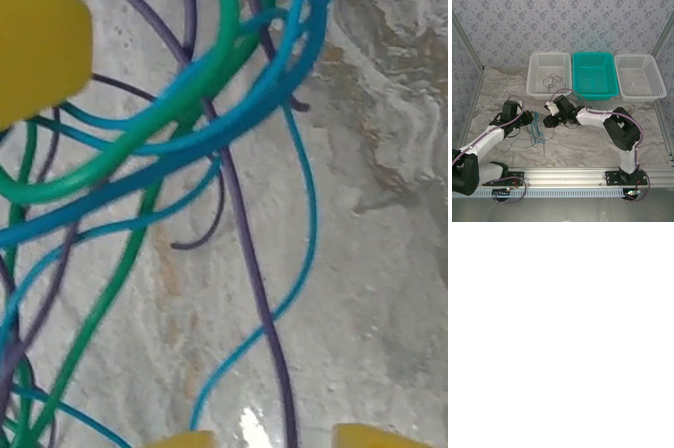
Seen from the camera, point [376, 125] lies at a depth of 16 centimetres.
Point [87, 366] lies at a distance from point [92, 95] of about 11 centimetres.
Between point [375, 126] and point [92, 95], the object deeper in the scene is point [92, 95].
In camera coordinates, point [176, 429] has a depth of 18 centimetres.
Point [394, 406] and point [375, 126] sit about 8 centimetres from each other.
